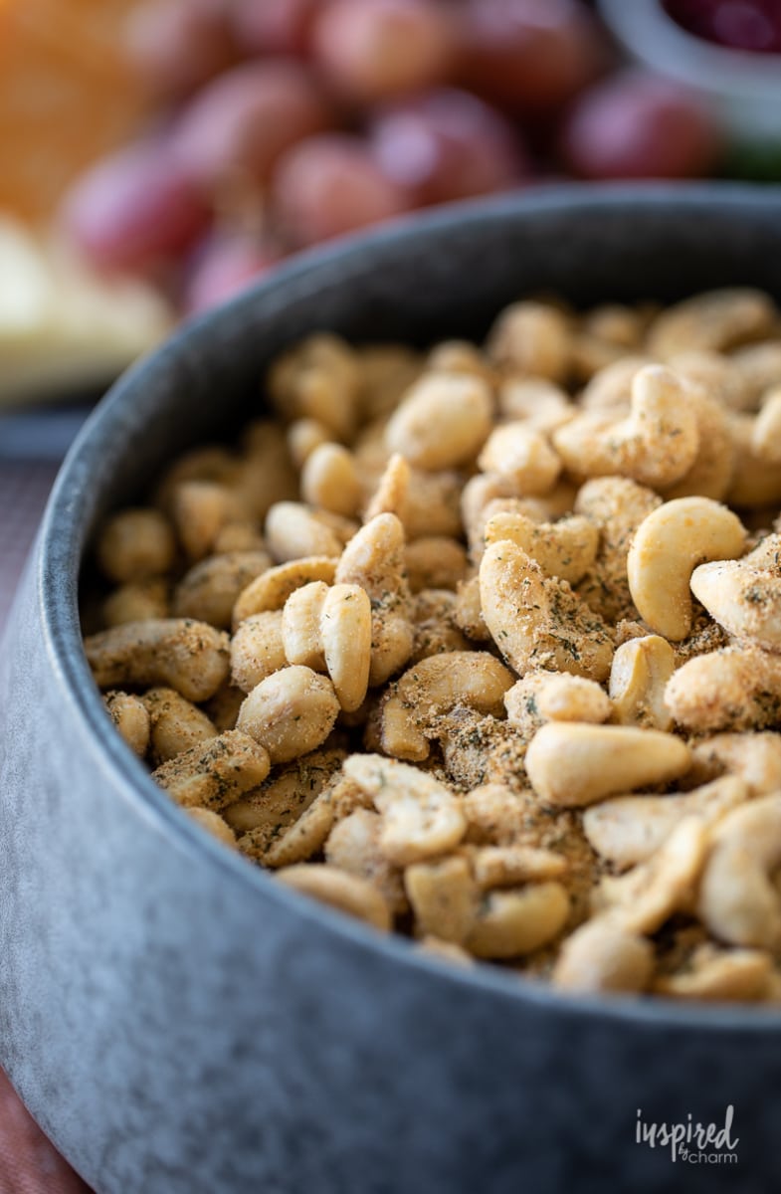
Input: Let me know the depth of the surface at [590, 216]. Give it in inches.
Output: 14.5
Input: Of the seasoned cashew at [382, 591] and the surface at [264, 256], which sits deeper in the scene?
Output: surface at [264, 256]
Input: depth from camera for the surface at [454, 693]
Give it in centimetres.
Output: 29.1
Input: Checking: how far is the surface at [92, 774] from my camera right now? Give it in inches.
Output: 10.2
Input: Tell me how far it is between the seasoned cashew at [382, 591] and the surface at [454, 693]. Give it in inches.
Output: 0.8
